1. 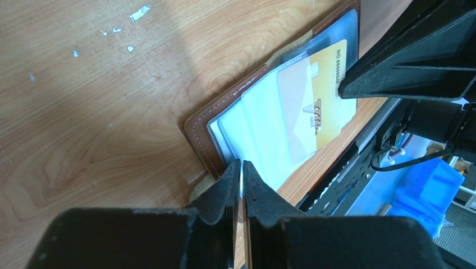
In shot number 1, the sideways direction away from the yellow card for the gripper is left.
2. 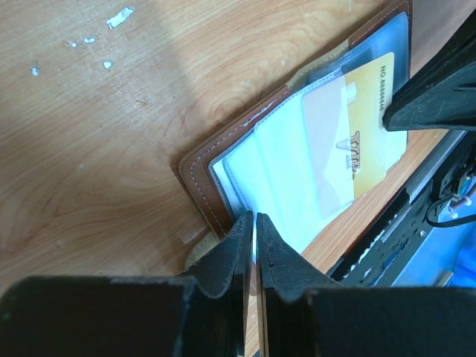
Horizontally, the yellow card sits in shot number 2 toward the right.
